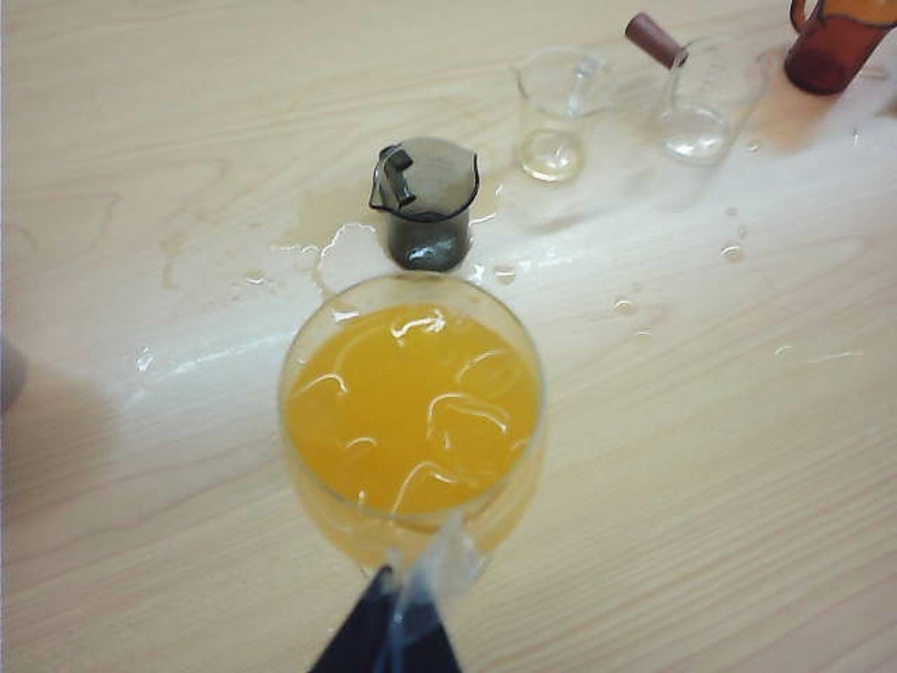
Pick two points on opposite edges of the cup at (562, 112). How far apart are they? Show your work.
Real size ~ 5.8 cm
Edge pixels: (522, 114), (602, 112)
Size in pixels = sqrt((602 - 522)**2 + (114 - 112)**2) = 80 px
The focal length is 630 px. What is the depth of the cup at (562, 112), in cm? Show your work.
Distance = focal length * real size / size in pixels = 630 * 5.8 / 80 = 45.7 cm
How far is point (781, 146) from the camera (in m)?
0.454
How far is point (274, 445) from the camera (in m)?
0.348
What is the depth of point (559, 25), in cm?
50.0
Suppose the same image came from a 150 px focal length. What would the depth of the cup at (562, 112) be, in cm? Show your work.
Distance = focal length * real size / size in pixels = 150 * 5.8 / 80 = 10.9 cm
